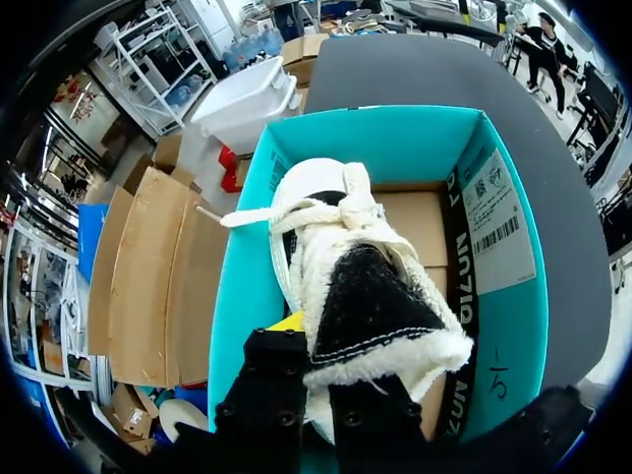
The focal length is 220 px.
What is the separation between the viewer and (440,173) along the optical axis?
22.9 centimetres

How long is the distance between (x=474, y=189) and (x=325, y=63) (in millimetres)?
596

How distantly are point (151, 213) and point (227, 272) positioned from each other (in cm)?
37.5

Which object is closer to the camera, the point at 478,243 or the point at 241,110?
the point at 478,243

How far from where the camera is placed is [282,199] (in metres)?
0.146

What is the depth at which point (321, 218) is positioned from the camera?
0.128 metres

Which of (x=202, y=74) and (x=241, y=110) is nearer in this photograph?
(x=241, y=110)

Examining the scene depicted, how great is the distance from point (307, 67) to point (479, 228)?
141.9cm

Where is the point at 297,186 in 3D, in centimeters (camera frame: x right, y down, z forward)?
(-1.3, -3.6, 15.0)

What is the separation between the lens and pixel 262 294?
171 millimetres

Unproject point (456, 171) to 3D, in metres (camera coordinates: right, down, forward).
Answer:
(0.167, -0.078, 0.209)

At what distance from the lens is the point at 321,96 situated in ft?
1.383

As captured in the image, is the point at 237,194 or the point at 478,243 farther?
the point at 237,194

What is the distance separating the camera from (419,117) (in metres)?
0.159

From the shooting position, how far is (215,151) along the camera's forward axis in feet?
5.597

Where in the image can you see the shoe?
[347, 257]

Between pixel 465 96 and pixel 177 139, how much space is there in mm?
1629

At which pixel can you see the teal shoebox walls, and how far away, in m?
(399, 144), 0.198 m

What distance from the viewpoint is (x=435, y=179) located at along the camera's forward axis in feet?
0.795
